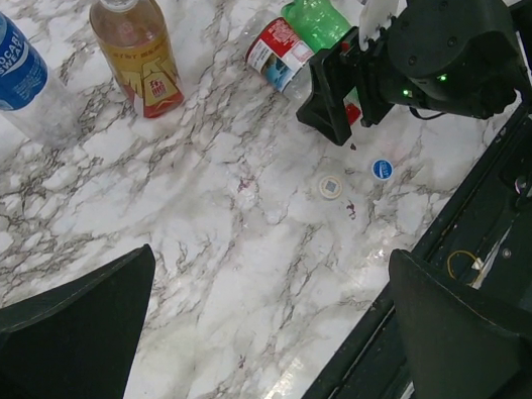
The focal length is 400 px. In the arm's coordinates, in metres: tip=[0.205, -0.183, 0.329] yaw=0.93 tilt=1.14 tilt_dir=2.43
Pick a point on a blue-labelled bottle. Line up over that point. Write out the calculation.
Blue-labelled bottle: at (6, 74)
Going straight down, the gripper lands at: (243, 296)
Gap right in the image ≈ -0.201 m
Gap up in the image ≈ 0.168 m
Image right, in the arm's axes = (cos(yaw), sin(yaw)) = (cos(0.93), sin(0.93)) = (0.598, 0.802)
Image up, in the arm's axes = (-sin(yaw), cos(yaw)) = (-0.802, 0.598)
Move = gap right × image right + gap up × image up = -0.201 × (0.598, 0.802) + 0.168 × (-0.802, 0.598) = (-0.255, -0.061) m
Goal = tip + move = (0.205, -0.183) + (-0.255, -0.061) = (-0.050, -0.244) m
Length of the move = √((-0.255)² + (-0.061)²) = 0.262 m
Lined up to begin with (within 0.02 m)? 0.262 ≥ 0.02, so no
